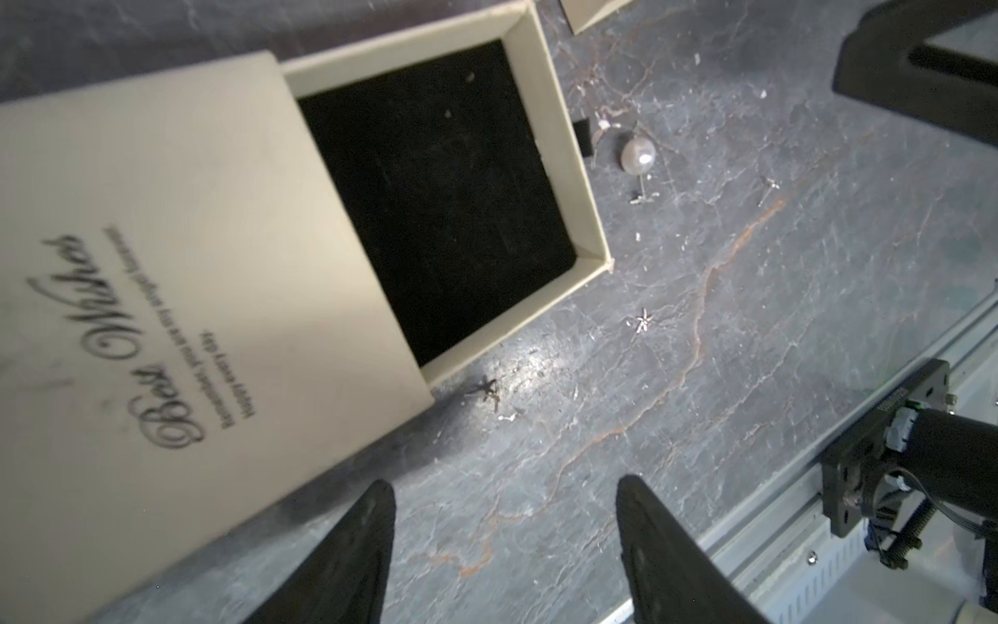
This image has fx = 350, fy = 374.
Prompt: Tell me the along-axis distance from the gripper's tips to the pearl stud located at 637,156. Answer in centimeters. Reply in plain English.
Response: Counting only the direction the gripper points, the pearl stud located at 637,156 is ahead of the jaw tips by 9.1 cm.

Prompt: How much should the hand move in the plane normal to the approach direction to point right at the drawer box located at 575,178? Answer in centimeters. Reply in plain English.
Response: The in-plane displacement from the gripper axis to the drawer box located at 575,178 amounts to 2.4 cm right and 7.0 cm up.

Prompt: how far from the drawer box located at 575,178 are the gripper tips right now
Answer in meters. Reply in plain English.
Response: The separation between the fingertips and the drawer box located at 575,178 measures 0.094 m.

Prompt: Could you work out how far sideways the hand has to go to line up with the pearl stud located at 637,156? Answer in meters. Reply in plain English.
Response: The off-center distance of the pearl stud located at 637,156 from the gripper centerline is 0.055 m right.

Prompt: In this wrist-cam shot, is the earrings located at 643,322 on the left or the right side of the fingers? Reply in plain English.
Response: Compared with the jaws, the earrings located at 643,322 is off to the right.

